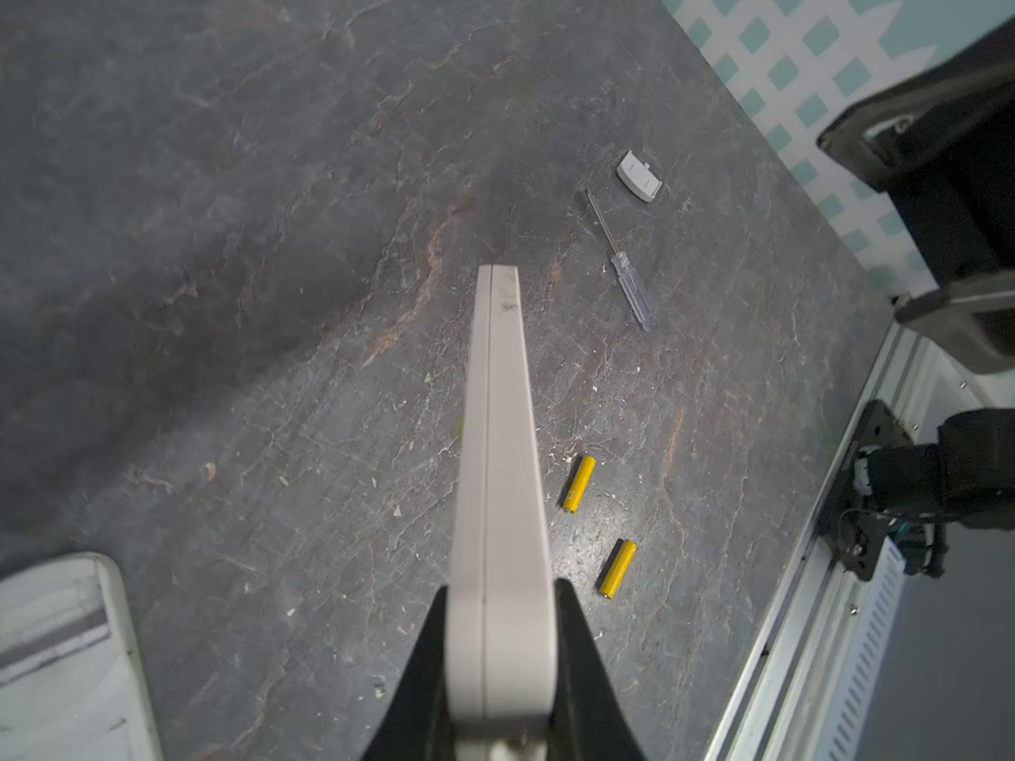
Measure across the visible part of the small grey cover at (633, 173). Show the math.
True span ~ 5.0 cm
Opposite edges: (619, 163), (657, 191)
Span in pixels = sqrt((657 - 619)**2 + (191 - 163)**2) = 47 px
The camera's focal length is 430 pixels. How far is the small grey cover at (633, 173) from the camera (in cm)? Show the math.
Depth = focal length * true span / span in pixels = 430 * 5.0 / 47 = 45.7 cm
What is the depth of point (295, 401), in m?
0.28
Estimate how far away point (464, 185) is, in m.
0.37
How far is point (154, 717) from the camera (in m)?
0.22
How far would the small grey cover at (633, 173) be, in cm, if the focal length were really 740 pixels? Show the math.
Depth = focal length * true span / span in pixels = 740 * 5.0 / 47 = 78.7 cm
